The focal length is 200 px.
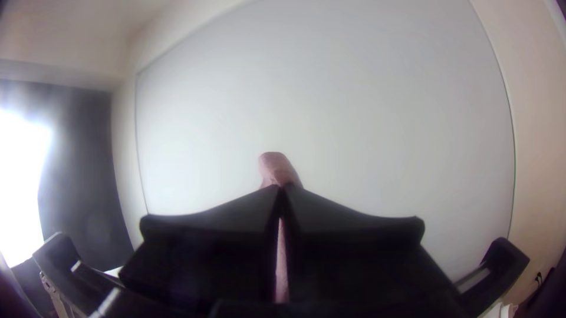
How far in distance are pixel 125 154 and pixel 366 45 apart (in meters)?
1.64

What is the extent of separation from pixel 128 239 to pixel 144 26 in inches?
71.41

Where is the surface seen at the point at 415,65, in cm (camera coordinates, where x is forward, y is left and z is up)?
(49.7, -40.5, 21.3)

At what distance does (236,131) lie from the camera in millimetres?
735

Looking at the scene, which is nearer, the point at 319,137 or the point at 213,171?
the point at 319,137

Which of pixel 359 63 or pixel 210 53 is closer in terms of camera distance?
pixel 359 63

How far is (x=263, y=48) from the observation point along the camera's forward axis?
698 mm

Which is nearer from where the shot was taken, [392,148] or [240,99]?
[392,148]

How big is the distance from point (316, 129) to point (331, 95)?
0.375ft

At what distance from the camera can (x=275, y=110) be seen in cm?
67.5

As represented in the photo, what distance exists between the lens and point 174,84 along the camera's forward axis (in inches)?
35.60

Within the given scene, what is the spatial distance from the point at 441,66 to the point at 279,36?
566 mm

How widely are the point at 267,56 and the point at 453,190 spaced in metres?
0.78

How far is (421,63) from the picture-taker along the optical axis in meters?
0.49

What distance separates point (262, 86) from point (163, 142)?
639 mm

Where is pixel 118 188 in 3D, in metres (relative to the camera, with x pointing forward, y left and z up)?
(1.283, 1.443, -0.464)

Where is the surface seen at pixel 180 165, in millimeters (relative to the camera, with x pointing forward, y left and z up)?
(872, 494, -147)

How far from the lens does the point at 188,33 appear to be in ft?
2.90

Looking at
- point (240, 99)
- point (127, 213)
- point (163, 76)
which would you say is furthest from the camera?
point (127, 213)

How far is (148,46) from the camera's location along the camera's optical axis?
106.3 centimetres

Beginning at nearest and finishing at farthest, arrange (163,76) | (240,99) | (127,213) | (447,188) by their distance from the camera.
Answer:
(447,188), (240,99), (163,76), (127,213)

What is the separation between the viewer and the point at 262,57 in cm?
69.9

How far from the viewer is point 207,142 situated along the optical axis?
2.602 feet
